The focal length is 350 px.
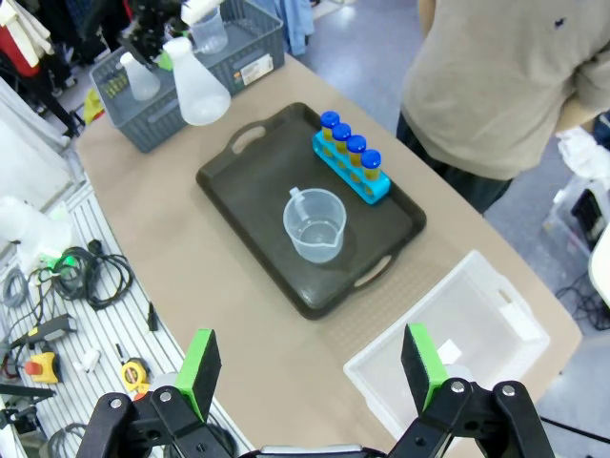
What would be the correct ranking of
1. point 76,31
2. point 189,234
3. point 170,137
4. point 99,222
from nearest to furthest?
1. point 189,234
2. point 170,137
3. point 99,222
4. point 76,31

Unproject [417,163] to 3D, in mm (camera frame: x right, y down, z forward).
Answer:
(228, -145, 672)

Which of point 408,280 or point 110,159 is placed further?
point 110,159

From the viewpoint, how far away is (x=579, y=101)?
46.4cm

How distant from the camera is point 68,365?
0.720m

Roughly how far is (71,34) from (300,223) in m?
1.681

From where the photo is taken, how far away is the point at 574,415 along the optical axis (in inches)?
45.14

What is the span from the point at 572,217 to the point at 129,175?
6.265ft

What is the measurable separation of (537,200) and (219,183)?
1655 millimetres

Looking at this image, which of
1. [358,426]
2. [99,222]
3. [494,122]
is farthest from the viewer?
[99,222]

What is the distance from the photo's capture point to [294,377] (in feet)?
1.817

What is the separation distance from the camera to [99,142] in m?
0.794

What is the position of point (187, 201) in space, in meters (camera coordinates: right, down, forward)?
(-0.248, -0.070, 0.694)

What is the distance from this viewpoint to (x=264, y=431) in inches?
20.57

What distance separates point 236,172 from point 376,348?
1.443ft

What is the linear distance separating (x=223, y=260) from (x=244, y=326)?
0.131 meters

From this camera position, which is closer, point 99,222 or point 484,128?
point 484,128

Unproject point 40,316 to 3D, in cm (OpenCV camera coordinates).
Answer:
(-73.2, 22.4, 73.8)

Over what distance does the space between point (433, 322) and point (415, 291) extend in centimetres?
6.5

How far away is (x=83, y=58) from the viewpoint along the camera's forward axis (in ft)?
7.341

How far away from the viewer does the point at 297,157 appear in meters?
0.699

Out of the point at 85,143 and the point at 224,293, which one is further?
the point at 85,143

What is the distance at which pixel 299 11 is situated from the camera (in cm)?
163.5
